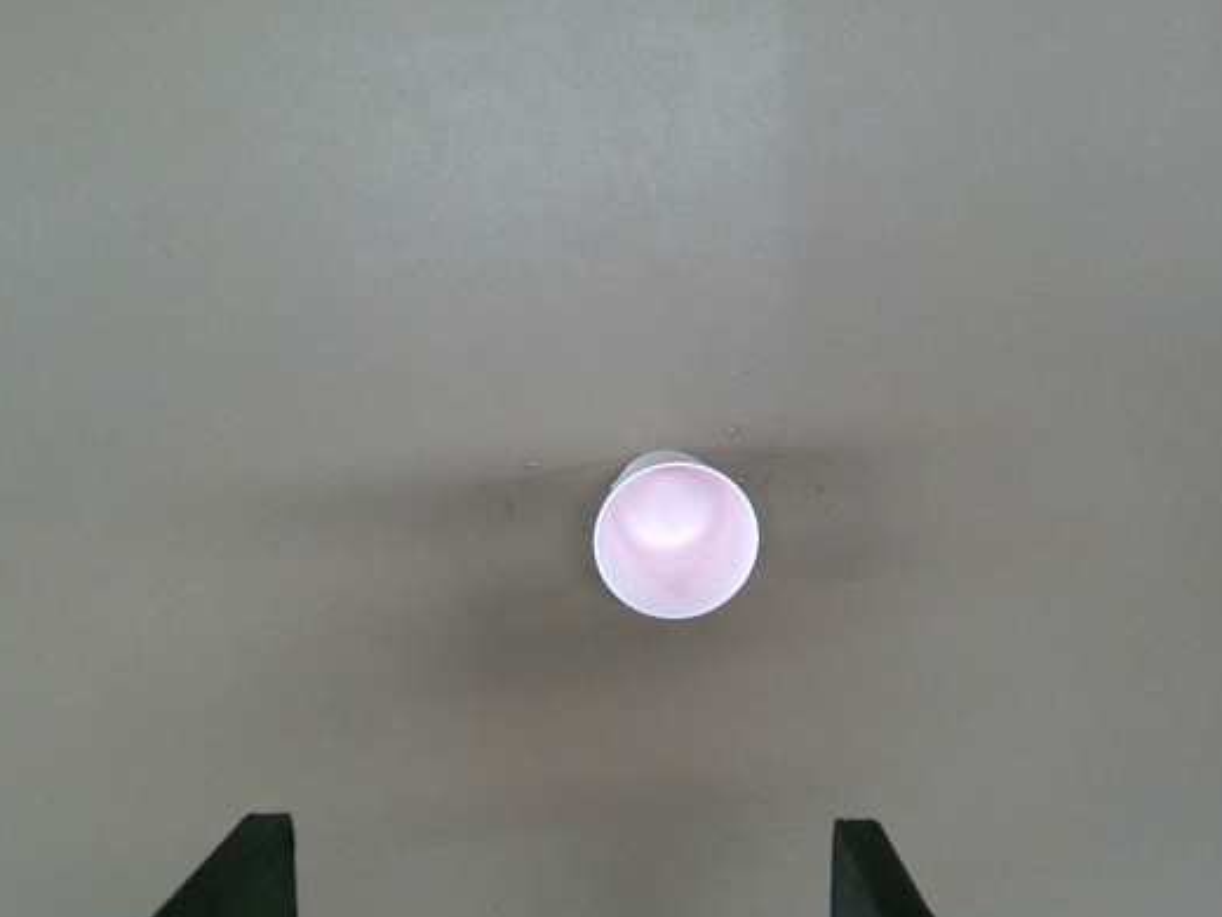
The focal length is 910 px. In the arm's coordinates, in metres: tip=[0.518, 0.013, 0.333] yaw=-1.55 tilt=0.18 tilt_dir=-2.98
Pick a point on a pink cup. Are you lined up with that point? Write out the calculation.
Pink cup: pixel (677, 525)
Where the gripper would land: (589, 444)
Gap right in the image: about 0.048 m
Gap up in the image: about -0.045 m
Image right, in the arm's axes = (cos(yaw), sin(yaw)) = (cos(-1.55), sin(-1.55)) = (0.021, -1.000)
Image up, in the arm's axes = (-sin(yaw), cos(yaw)) = (1.000, 0.021)
Move = gap right * image right + gap up * image up = 0.048 * (0.021, -1.000) + (-0.045) * (1.000, 0.021) = (-0.044, -0.049) m
Goal = tip + move = (0.518, 0.013) + (-0.044, -0.049) = (0.474, -0.036) m
Distance to move = sqrt((-0.044)^2 + (-0.049)^2) = 0.066 m
Lined up (within 0.02 m)? 0.066 >= 0.02, so no
